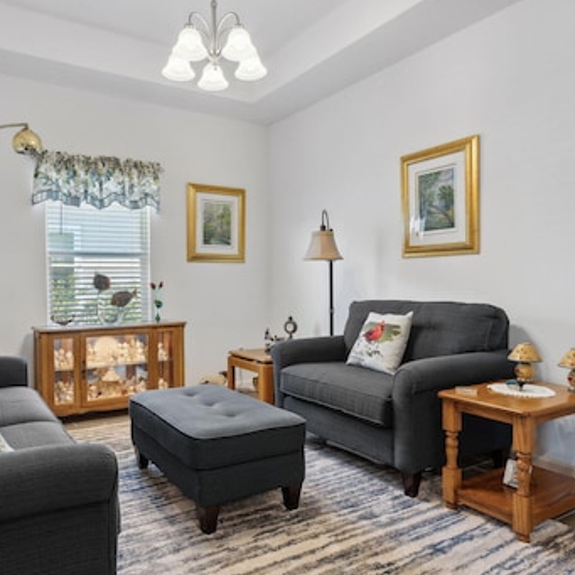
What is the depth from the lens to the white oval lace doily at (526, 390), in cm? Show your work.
Opposite edges: (488, 387), (555, 393)
Physical size parallel to the image plane ~ 32.3 cm
Apparent size = sqrt((555 - 488)**2 + (393 - 387)**2) = 67 px
Focal length ~ 510 px
Distance = focal length * physical size / apparent size = 510 * 32.3 / 67 = 245.9 cm
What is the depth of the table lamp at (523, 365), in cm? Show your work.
Opposite edges: (522, 342), (522, 387)
Physical size parallel to the image plane ~ 21.2 cm
Apparent size = 387 - 342 = 45 px
Distance = focal length * physical size / apparent size = 510 * 21.2 / 45 = 240.3 cm
